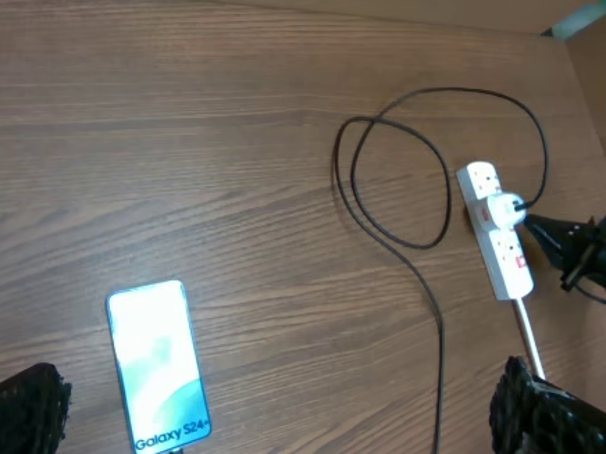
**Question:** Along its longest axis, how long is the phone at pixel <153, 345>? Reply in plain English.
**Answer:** About 0.159 m, I think.

